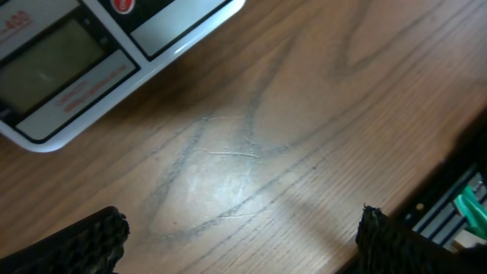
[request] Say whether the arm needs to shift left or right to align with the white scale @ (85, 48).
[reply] Horizontally, the white scale @ (85, 48) is offset from the gripper to the left.
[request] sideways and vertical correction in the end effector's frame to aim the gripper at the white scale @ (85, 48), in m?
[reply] The in-plane displacement from the gripper axis to the white scale @ (85, 48) amounts to 0.080 m left and 0.058 m up.
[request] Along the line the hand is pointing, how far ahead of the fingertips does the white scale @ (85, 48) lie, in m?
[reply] The approach depth from the fingertips to the white scale @ (85, 48) is about 0.060 m.
